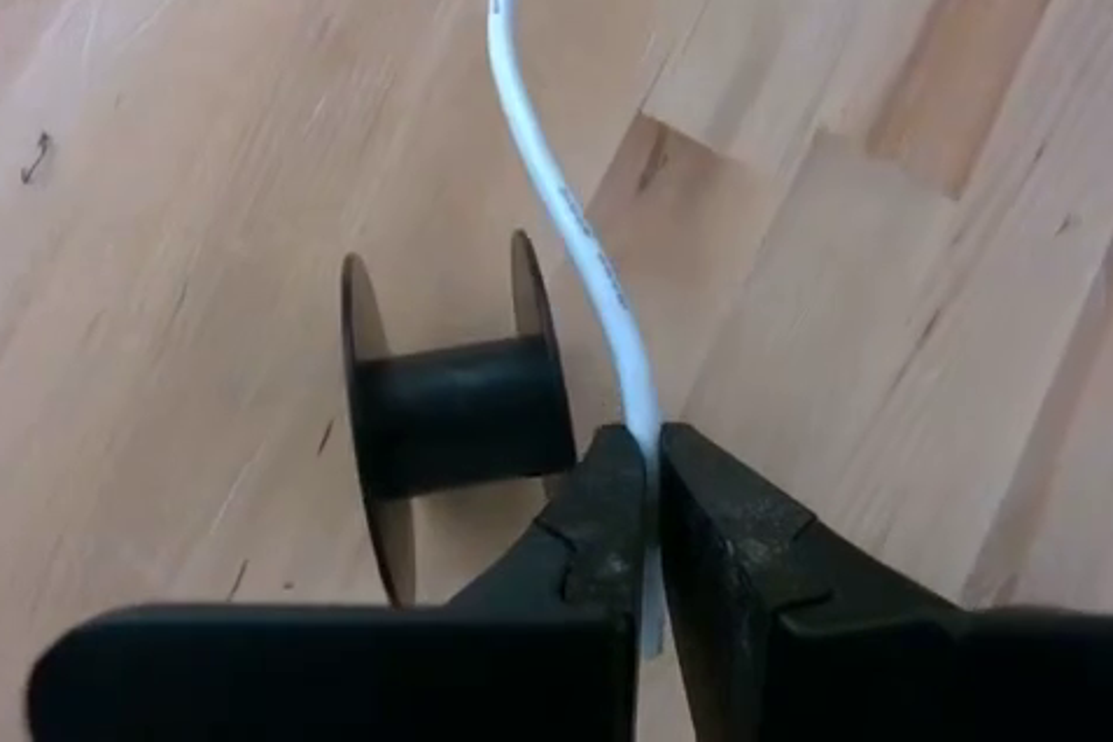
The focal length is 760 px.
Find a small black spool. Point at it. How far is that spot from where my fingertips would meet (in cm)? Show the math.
Where the fingertips would meet: at (639, 460), depth ≈ 11.0 cm
Small black spool: at (458, 411), depth ≈ 14.2 cm
Forward = object depth - fingertip depth = 14.2 - 11.0 = 3.2 cm
Right of the fingertips ≈ -3.1 cm
Down from the fingertips ≈ -0.3 cm
Total distance = √(forward² + right² + down²) = √(3.2² + (-3.1)² + (-0.3)²) = 4.5 cm
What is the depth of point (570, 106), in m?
0.188
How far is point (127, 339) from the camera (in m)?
0.171
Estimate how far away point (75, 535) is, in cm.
16.7
